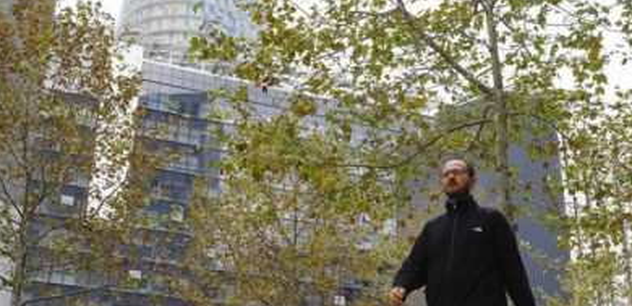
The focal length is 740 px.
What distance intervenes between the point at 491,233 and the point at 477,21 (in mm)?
8498

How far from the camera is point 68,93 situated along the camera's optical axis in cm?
1697

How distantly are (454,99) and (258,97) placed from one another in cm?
6632

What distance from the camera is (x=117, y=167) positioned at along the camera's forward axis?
55.7ft

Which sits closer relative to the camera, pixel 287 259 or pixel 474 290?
pixel 474 290

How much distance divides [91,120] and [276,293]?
358 inches

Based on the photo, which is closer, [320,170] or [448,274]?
[448,274]

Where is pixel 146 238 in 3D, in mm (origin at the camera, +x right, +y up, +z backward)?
(-4028, -2043, -17259)

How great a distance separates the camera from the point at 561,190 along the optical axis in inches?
445

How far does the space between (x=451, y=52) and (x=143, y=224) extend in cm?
802

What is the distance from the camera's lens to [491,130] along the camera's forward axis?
12.4 m

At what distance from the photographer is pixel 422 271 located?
484 cm

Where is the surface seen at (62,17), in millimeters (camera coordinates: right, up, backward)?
(-5923, 3187, -16922)

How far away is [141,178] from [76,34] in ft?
12.1

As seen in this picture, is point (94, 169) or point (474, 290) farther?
point (94, 169)

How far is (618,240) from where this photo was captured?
11.9 meters

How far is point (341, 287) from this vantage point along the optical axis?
993 inches

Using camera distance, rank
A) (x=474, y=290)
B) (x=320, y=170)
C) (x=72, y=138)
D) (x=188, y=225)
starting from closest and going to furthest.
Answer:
1. (x=474, y=290)
2. (x=320, y=170)
3. (x=72, y=138)
4. (x=188, y=225)

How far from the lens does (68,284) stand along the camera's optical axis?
67240mm

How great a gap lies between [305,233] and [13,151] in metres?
11.0

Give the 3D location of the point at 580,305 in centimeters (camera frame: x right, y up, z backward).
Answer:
(1205, -698, -3472)

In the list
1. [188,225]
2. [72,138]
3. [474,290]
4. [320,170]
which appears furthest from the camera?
[188,225]

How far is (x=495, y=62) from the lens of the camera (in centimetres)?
1098
